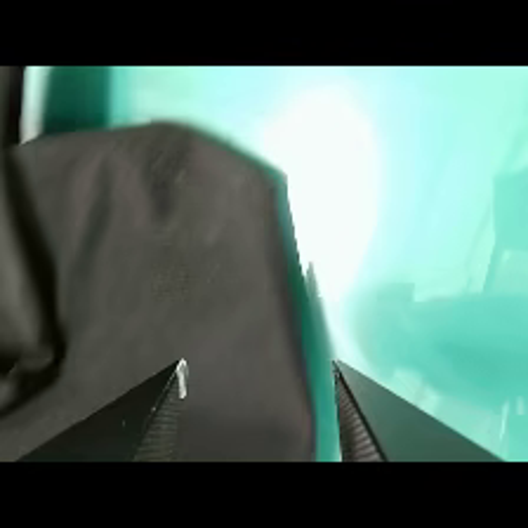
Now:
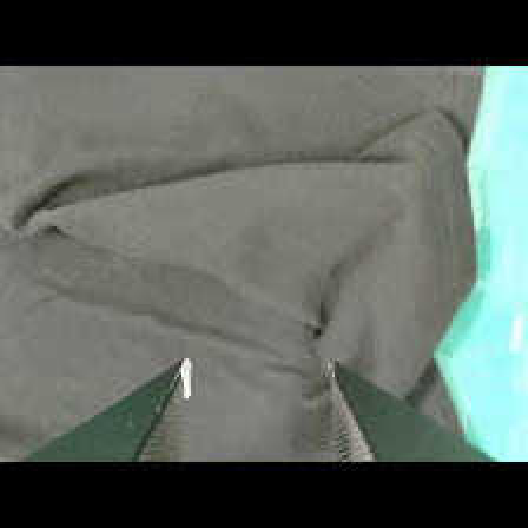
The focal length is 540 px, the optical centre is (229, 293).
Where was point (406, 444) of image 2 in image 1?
on the gripper
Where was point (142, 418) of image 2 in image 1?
on the gripper
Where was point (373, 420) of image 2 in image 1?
on the gripper
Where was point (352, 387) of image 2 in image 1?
on the gripper
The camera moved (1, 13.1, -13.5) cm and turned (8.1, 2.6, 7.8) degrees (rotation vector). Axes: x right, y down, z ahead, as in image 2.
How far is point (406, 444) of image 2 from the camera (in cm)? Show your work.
In image 1: it moves with the camera, so can't triangulate
Depth ≈ 10.8 cm
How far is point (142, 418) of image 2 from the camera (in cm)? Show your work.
In image 1: it moves with the camera, so can't triangulate
Depth ≈ 12.4 cm
